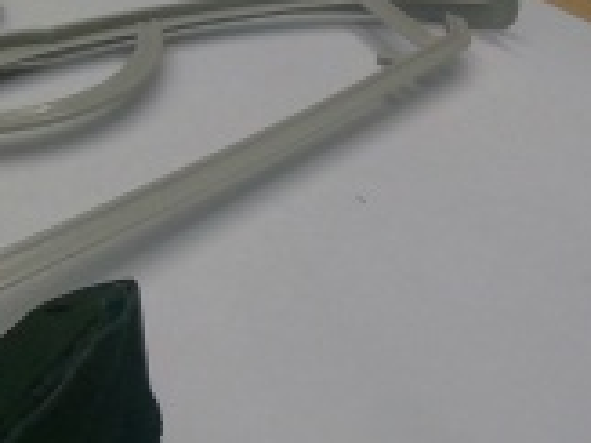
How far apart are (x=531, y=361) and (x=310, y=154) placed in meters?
0.107

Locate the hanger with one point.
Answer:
(77, 67)

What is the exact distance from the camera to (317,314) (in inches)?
8.52

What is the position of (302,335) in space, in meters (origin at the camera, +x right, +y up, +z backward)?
(0.003, -0.030, -0.209)

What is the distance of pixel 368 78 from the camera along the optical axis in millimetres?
300

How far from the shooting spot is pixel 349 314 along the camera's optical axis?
0.218 m

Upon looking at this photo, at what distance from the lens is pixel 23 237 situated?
0.735 feet

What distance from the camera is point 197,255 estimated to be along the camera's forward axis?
22.8cm

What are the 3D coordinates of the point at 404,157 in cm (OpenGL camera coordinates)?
(4.0, 2.3, -28.3)

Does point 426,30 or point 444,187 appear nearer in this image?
point 444,187

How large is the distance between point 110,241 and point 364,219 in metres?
0.078

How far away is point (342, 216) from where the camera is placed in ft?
0.825

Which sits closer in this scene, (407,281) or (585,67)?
(407,281)

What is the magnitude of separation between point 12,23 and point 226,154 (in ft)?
0.378

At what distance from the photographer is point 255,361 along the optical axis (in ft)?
0.657

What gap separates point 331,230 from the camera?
24.5 cm

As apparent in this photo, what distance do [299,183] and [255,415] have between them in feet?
0.313

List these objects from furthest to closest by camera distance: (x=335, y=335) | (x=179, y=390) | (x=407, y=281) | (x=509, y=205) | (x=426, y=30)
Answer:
1. (x=426, y=30)
2. (x=509, y=205)
3. (x=407, y=281)
4. (x=335, y=335)
5. (x=179, y=390)
